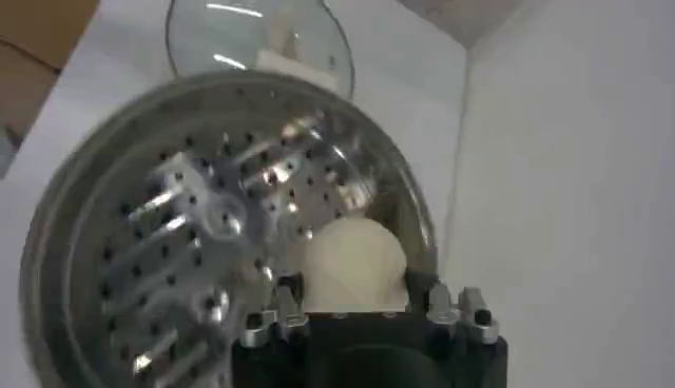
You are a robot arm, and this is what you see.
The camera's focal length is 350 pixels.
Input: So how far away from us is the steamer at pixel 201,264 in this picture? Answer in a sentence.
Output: As far as I can tell, the steamer at pixel 201,264 is 29.6 cm from the camera.
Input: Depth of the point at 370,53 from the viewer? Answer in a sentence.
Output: The point at 370,53 is at a depth of 61.3 cm.
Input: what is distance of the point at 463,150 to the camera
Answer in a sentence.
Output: The photo places the point at 463,150 at a depth of 65.0 cm.
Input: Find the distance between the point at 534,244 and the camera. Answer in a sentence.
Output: The range from the camera to the point at 534,244 is 46.8 cm.
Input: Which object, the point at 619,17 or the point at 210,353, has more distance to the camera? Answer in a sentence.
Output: Between the point at 619,17 and the point at 210,353, the one lying at greater depth is the point at 619,17.
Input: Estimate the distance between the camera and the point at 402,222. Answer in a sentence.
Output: Measured from the camera, the point at 402,222 is 33.7 cm away.
